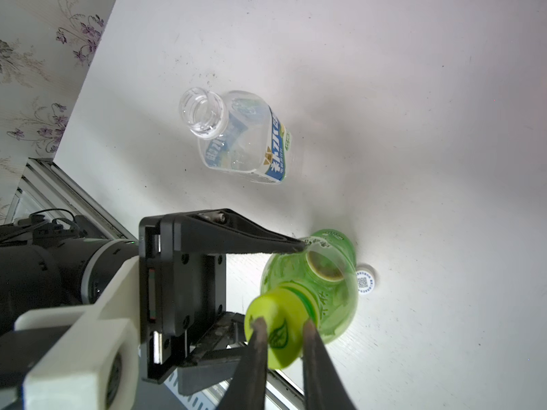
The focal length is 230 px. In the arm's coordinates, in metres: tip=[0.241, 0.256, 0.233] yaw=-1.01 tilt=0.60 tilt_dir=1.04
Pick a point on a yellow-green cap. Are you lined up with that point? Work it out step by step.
Yellow-green cap: at (276, 329)
Spot straight below the gripper: (282, 334)
Offset right in the picture ≈ -0.003 m
Offset up in the picture ≈ 0.002 m
Picture right, in the arm's axes = (cos(yaw), sin(yaw)) = (cos(-1.01), sin(-1.01)) = (0.532, -0.847)
Picture up, in the arm's axes = (-sin(yaw), cos(yaw)) = (0.847, 0.532)
Move = offset right * picture right + offset up * picture up = -0.003 * (0.532, -0.847) + 0.002 * (0.847, 0.532) = (0.000, 0.004) m
New position = tip + move = (0.241, 0.256) + (0.000, 0.004) = (0.241, 0.260) m
Distance to move = sqrt(0.000^2 + 0.004^2) = 0.004 m
Lined up (within 0.02 m)? 0.004 < 0.02, so yes
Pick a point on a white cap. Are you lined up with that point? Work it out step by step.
White cap: at (364, 282)
Spot straight below the gripper: (282, 334)
Offset right in the picture ≈ 0.039 m
Offset up in the picture ≈ -0.032 m, ignoring height (the point only appears above the landing spot because of the viewpoint)
Picture right, in the arm's axes = (cos(yaw), sin(yaw)) = (cos(-1.01), sin(-1.01)) = (0.532, -0.847)
Picture up, in the arm's axes = (-sin(yaw), cos(yaw)) = (0.847, 0.532)
Move = offset right * picture right + offset up * picture up = 0.039 * (0.532, -0.847) + (-0.032) * (0.847, 0.532) = (-0.006, -0.050) m
New position = tip + move = (0.241, 0.256) + (-0.006, -0.050) = (0.235, 0.206) m
Distance to move = sqrt((-0.006)^2 + (-0.050)^2) = 0.050 m
Lined up (within 0.02 m)? 0.050 >= 0.02, so no
